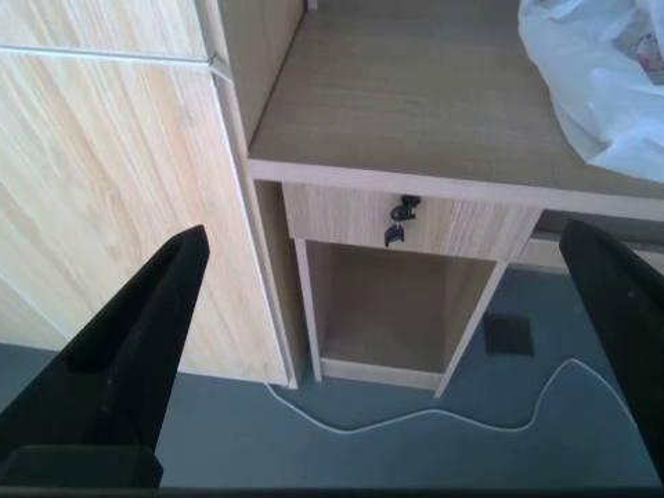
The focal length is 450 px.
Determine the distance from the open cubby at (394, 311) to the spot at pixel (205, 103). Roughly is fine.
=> 666 mm.
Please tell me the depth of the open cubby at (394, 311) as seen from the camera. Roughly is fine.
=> 964 mm.
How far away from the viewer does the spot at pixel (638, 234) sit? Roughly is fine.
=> 509 mm.
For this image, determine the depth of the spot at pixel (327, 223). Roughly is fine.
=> 536 mm.
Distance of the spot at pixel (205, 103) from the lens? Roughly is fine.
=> 400 mm.
